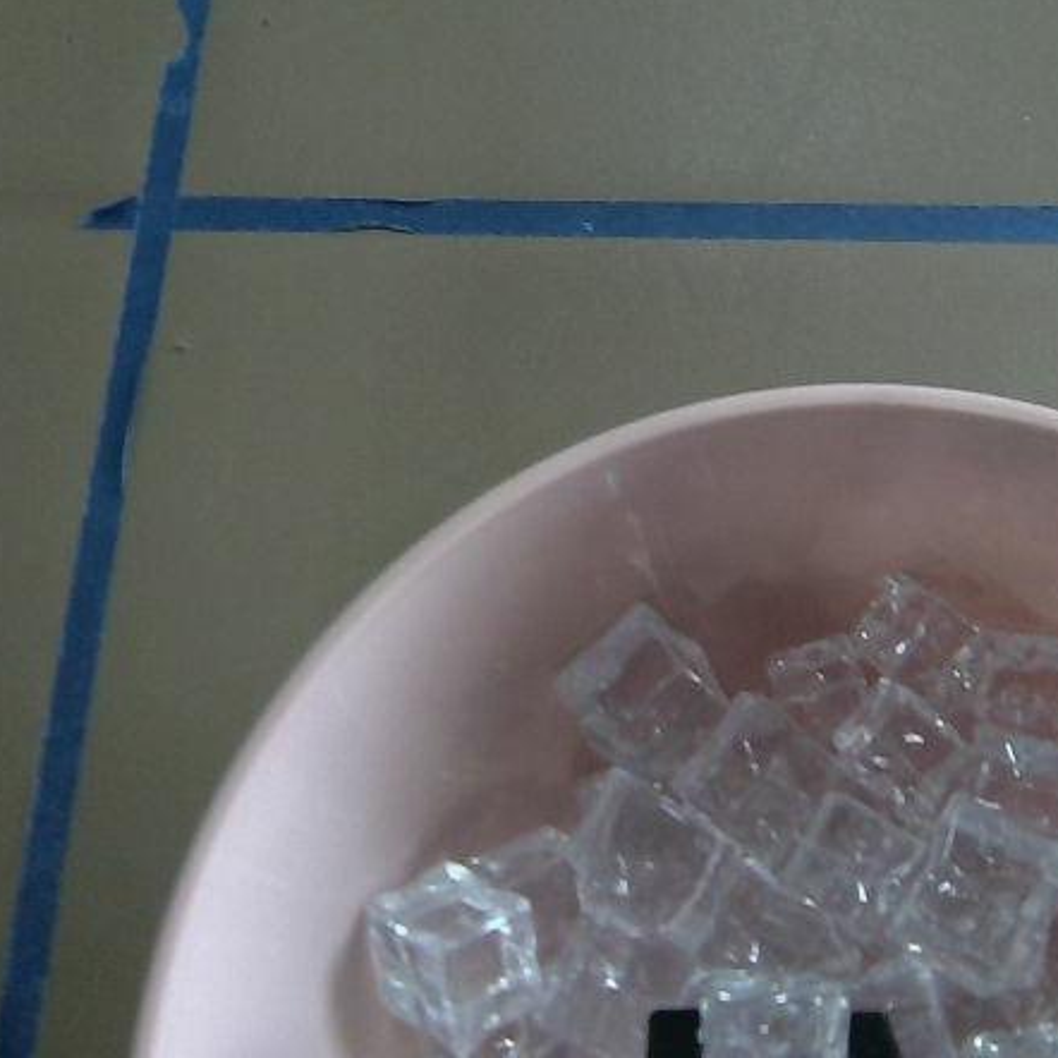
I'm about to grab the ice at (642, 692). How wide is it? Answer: roughly 0.028 metres
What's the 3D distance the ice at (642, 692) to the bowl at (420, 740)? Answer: roughly 0.045 metres
